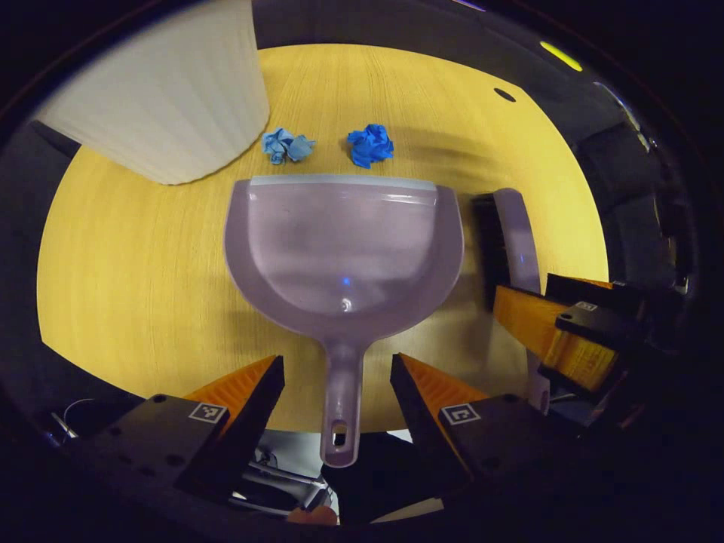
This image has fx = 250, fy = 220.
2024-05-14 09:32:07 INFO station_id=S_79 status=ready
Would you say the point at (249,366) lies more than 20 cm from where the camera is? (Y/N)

N

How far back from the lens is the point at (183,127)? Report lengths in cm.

11.4 cm

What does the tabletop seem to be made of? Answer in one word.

Wood

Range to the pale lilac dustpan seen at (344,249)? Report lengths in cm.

20.8 cm

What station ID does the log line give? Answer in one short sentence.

The station ID is S_79.

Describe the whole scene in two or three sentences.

A wide-angle view looks down on a light yellowish tabletop with a lilac dustpan in the middle and a matching brush on the right. Two crumpled blue pieces lie beyond the dustpan, and a white ribbed bin stands at the upper left. Black gripper parts with orange ridged fingers reach in from the lower edges.

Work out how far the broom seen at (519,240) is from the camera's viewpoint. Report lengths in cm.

17.9 cm

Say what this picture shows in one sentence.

A pale lilac dustpan lies on a light wood-look tabletop, with a small brush, a white ribbed bin and two crumpled blue pieces around it.

